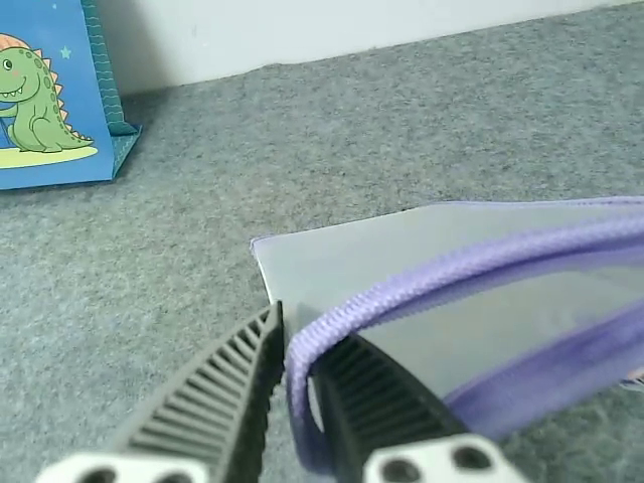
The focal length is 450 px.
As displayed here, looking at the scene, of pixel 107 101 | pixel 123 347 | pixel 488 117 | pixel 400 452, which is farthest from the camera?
pixel 107 101

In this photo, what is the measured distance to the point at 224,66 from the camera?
0.48m

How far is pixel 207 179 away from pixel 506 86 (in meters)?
0.27

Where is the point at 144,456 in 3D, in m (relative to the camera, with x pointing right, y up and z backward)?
(-0.029, -0.035, -0.074)

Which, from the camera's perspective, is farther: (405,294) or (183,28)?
(183,28)

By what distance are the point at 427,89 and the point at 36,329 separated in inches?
14.31

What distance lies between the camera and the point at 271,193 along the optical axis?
35.8 centimetres

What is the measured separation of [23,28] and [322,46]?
10.35 inches

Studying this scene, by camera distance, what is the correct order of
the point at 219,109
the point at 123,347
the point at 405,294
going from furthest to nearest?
the point at 219,109
the point at 123,347
the point at 405,294

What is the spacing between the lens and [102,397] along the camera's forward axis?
27.6cm

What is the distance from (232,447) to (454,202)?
10.58 inches

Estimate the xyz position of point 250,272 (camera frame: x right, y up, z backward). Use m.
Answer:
(-0.049, -0.021, -0.314)

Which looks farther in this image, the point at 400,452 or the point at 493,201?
the point at 493,201

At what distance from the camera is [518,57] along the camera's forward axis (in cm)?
40.5

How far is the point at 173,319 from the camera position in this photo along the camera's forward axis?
0.30 meters

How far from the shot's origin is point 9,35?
371 millimetres

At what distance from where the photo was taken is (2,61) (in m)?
0.38

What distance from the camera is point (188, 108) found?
1.509 feet

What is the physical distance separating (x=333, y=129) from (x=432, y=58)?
0.13 metres

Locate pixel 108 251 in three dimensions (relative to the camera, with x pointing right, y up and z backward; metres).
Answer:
(-0.165, -0.007, -0.354)

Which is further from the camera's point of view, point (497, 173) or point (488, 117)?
point (488, 117)

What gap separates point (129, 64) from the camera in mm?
476
